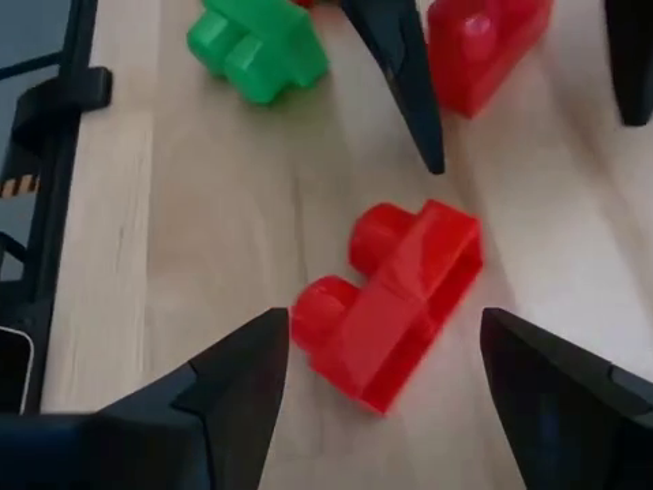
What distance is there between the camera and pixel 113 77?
256 millimetres

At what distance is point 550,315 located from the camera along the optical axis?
145 millimetres

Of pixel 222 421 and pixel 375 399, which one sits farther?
pixel 375 399

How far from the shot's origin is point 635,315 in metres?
0.138

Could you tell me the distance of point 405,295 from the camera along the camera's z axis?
0.422ft

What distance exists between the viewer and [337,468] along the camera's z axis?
143 mm

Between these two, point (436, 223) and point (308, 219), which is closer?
point (436, 223)

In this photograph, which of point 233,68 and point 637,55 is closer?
point 637,55

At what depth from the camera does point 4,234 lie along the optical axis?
0.215m

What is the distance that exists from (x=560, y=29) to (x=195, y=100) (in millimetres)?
177

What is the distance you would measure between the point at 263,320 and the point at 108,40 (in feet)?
0.834

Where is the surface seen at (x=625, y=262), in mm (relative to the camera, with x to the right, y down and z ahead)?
(101, 6, 145)

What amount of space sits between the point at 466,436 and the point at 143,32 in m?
0.274

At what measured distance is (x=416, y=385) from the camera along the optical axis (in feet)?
0.483

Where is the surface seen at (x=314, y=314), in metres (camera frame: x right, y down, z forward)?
(-0.004, 0.022, 0.139)

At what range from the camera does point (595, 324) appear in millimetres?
140

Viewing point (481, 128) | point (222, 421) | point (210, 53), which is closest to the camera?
point (222, 421)

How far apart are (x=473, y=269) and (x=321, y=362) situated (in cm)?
6.2

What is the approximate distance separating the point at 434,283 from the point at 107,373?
134mm

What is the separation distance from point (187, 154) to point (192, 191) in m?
0.023

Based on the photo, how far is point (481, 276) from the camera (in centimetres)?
15.6

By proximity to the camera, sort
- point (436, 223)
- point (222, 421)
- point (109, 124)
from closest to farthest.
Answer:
point (222, 421)
point (436, 223)
point (109, 124)

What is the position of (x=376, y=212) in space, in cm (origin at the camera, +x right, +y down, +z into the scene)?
(1.7, -1.1, 14.9)
